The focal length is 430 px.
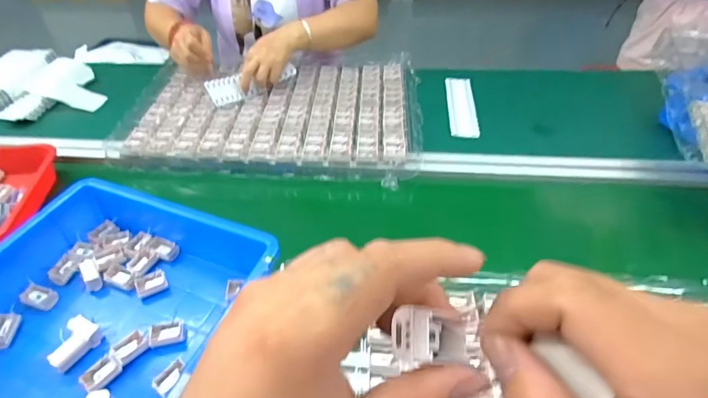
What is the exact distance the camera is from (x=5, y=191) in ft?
2.054

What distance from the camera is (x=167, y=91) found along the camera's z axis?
809 millimetres

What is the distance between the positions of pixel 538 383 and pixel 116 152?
2.268ft

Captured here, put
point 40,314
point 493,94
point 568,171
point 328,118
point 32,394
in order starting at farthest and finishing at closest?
point 493,94 → point 328,118 → point 568,171 → point 40,314 → point 32,394

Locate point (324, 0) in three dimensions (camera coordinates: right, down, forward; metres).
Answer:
(-0.065, -0.415, 0.918)

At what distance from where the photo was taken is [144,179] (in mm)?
672

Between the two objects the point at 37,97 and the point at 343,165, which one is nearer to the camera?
the point at 343,165

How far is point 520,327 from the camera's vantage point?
6.74 inches

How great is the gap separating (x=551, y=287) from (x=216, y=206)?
614 mm

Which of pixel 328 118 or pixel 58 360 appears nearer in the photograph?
pixel 58 360

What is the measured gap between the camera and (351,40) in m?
0.892

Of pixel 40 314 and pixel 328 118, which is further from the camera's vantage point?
pixel 328 118

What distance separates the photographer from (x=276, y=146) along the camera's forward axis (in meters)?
0.684

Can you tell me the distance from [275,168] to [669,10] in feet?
2.691

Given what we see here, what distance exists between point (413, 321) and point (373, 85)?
71.7 cm

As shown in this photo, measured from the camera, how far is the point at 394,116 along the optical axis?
75.5 cm

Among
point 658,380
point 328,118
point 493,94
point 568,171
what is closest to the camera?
point 658,380

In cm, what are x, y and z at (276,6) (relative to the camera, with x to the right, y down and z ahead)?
(-16.4, -40.2, 91.0)

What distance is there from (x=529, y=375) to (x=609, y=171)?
1.733ft

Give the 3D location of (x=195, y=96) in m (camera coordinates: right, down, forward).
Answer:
(-0.296, -0.191, 0.794)

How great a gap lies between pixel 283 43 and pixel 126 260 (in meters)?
0.462

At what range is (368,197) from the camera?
692 mm

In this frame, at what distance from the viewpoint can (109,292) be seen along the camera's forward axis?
0.490 m
